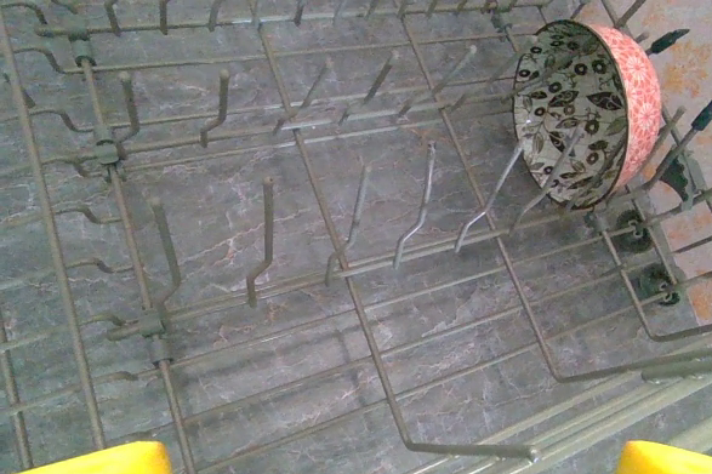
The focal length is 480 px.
(1) The pink bowl at pixel (587,110) would end up on which side, left or right, if the picture were turned through 360°?
Solution: right
(2) Should a centred tool travel away from or towards the right side of the frame to grab the pink bowl at pixel (587,110)?
Solution: towards
